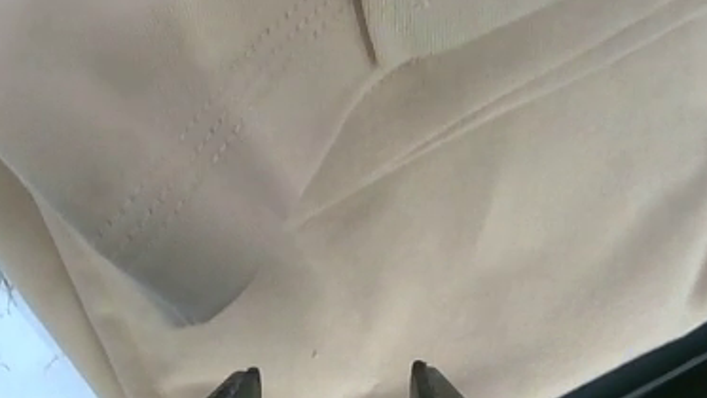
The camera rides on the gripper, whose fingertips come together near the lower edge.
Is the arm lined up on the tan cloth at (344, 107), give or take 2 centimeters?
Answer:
No
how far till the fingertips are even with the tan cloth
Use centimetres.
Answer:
4.5
